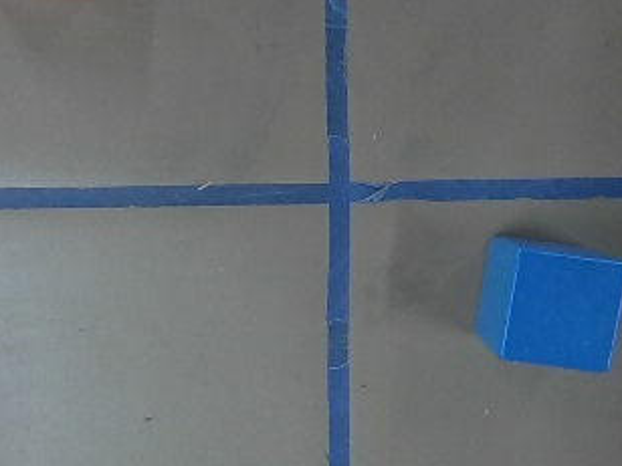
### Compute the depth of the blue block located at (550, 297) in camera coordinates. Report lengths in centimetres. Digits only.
39.5

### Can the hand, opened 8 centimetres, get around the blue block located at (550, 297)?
Yes

